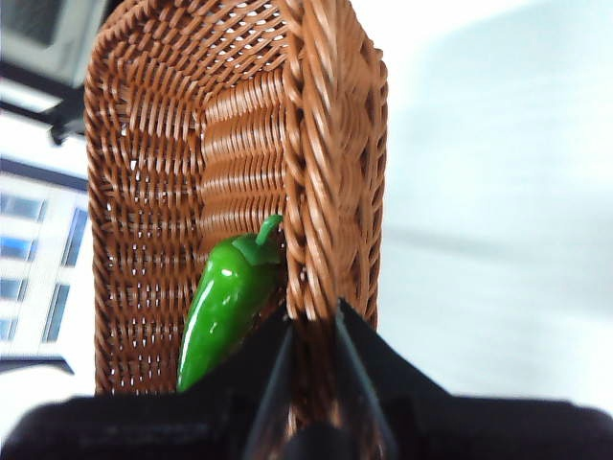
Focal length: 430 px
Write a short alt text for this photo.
A gripper's black fingers are at the rim of a brown woven basket with a shiny green pepper inside.

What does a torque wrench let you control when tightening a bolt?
How much torque is applied.

distance camera the basket at pixel (164, 192)
(in centimeters) No need to be exact. Leave out the unit.
26

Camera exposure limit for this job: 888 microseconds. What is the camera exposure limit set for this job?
888 microseconds

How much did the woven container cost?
The photo can't tell me that.

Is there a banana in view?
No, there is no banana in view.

